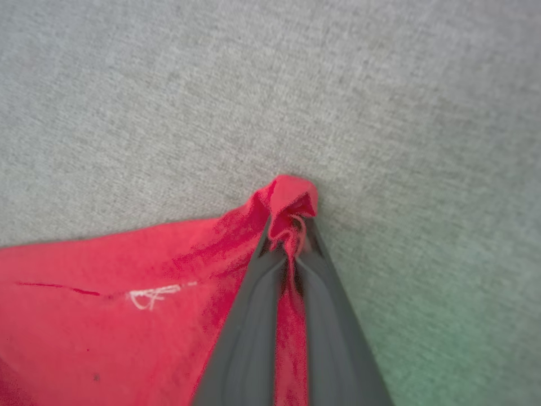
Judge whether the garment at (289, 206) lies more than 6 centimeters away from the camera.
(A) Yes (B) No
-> (A) Yes
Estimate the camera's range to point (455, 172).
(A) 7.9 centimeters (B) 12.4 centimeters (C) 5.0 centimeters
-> (A) 7.9 centimeters
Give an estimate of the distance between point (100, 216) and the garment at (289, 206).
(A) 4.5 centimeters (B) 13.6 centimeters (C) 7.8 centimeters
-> (C) 7.8 centimeters
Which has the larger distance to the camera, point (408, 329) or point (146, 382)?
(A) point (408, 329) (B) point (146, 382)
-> (B) point (146, 382)
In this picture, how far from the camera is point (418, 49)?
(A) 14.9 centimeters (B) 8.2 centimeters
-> (B) 8.2 centimeters
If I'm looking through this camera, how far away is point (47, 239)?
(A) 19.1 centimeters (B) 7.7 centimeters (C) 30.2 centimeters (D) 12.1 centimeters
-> (D) 12.1 centimeters
